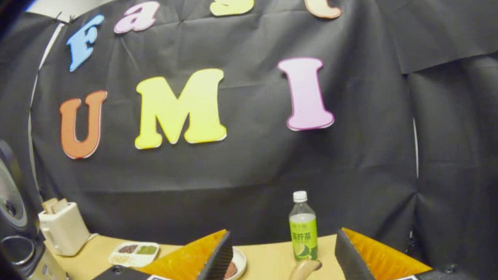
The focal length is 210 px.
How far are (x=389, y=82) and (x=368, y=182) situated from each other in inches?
19.05

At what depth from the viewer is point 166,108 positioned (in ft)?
2.47

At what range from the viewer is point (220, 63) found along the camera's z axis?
771 millimetres

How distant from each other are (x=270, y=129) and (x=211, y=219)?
1.374ft

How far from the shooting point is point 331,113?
70.9 cm

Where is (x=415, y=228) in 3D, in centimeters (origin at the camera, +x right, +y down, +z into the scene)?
(72.1, 44.1, 62.4)

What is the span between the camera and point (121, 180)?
0.71m

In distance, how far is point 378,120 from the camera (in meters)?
0.69

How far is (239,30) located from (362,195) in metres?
0.91

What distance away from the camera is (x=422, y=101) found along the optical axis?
0.61 meters

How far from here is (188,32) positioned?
0.78 metres

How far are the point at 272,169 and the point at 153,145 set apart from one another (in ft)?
1.49

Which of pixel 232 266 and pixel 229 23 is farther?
pixel 229 23

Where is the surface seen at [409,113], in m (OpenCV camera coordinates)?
(0.650, -0.139, 0.673)

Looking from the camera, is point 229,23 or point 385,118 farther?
point 229,23

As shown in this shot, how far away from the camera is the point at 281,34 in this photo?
762mm

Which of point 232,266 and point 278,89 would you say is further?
point 278,89

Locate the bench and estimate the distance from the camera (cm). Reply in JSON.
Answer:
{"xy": [269, 278], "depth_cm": 38.0}
